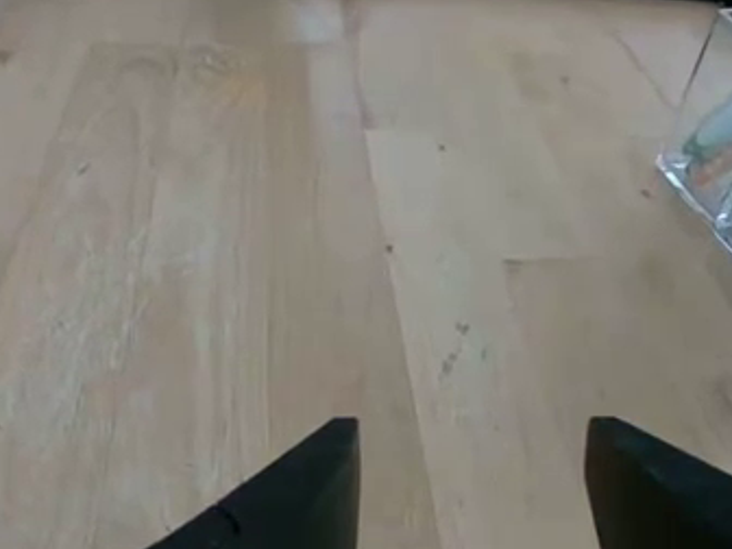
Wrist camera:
point (330, 186) z-depth - 31.8 centimetres.
measured depth of point (606, 14) - 50.9 centimetres.
depth at point (310, 75) - 39.3 centimetres.
range point (94, 486) to point (68, 188) - 14.6 centimetres.
camera proximity point (68, 188) vs point (125, 428) - Point (125, 428).
greater camera distance (point (469, 264), point (94, 486)) - Point (469, 264).
